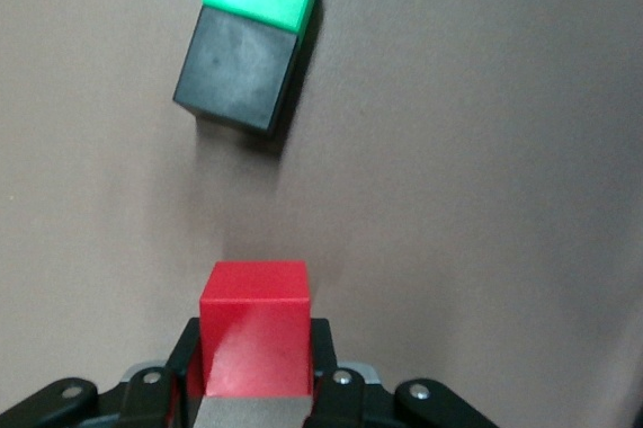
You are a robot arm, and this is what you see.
> Is the red cube at 257,315 more than 2 inches wide? Reply YES or NO.
NO
> Relative to the photo, should the black cube at 237,69 be pushed down or up so it arrives at the red cube at 257,315?
Down
